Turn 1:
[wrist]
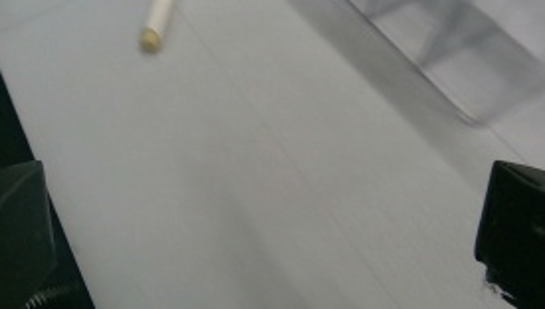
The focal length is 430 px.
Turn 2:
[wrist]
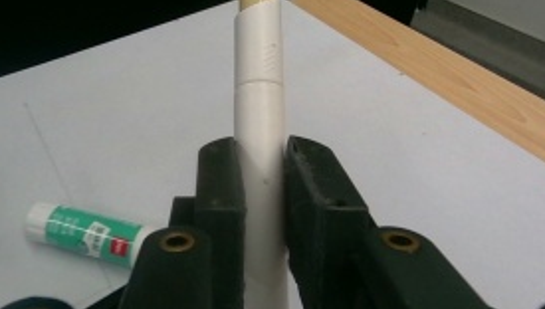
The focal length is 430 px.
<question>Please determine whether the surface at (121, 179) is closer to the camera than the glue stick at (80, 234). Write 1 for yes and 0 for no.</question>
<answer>0</answer>
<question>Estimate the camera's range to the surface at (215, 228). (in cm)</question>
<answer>7.5 cm.</answer>
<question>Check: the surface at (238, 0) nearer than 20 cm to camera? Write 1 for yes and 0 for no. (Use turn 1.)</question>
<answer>0</answer>
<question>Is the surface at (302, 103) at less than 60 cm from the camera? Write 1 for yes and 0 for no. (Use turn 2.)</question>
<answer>1</answer>
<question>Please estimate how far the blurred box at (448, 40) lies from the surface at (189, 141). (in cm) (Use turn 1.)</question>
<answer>15.3 cm.</answer>
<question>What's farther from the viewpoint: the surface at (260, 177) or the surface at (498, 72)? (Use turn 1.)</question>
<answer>The surface at (498, 72).</answer>
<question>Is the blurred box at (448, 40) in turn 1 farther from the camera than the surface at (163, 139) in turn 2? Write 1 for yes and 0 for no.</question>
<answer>0</answer>
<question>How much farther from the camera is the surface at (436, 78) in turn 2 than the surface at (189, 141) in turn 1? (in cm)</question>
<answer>21.5 cm.</answer>
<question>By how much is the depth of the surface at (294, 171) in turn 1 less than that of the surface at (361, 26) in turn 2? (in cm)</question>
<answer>28.0 cm.</answer>
